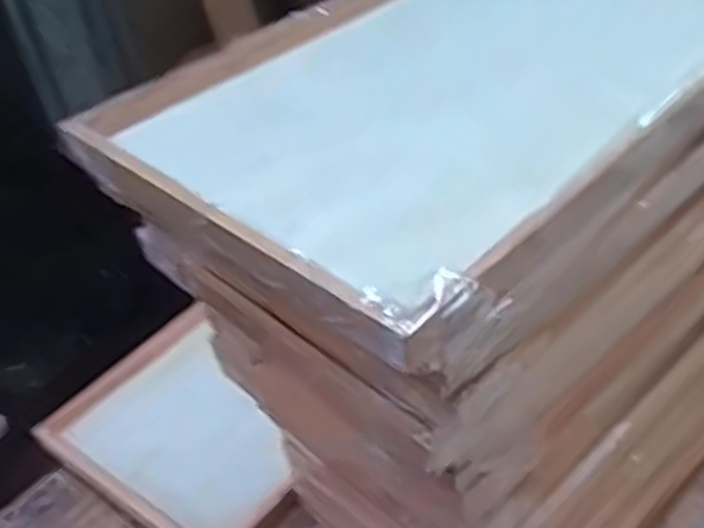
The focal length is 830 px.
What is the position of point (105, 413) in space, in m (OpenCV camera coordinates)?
(-0.225, 0.138, 0.805)

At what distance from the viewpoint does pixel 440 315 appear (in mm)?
311

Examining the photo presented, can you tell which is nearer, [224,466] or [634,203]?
[634,203]

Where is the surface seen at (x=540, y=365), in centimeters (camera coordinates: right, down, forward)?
(9.5, 5.1, 40.6)

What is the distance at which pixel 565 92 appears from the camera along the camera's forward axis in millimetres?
436

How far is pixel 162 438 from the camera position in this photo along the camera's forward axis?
78.5cm

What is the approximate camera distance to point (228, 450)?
77.3 centimetres

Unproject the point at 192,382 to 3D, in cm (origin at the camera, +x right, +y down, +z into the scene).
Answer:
(-14.9, 11.2, 81.7)

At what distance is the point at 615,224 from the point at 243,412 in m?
0.489

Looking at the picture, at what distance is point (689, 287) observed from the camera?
51.5 centimetres

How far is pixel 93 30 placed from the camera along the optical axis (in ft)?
5.079

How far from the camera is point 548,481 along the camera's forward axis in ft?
1.619

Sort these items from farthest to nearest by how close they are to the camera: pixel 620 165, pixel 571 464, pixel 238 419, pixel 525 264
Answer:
1. pixel 238 419
2. pixel 571 464
3. pixel 620 165
4. pixel 525 264

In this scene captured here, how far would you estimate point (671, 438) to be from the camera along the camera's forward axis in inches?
23.23

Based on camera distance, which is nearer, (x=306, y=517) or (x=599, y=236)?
(x=599, y=236)

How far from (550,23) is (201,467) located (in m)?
0.498

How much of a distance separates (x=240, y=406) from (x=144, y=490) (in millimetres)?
110

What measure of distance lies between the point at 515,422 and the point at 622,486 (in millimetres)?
196

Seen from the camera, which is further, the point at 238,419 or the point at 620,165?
the point at 238,419

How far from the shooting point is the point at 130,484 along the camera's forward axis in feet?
2.455

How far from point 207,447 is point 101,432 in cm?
9.8

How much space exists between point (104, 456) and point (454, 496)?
44.8cm

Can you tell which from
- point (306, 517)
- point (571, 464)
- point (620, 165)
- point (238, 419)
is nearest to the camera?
point (620, 165)
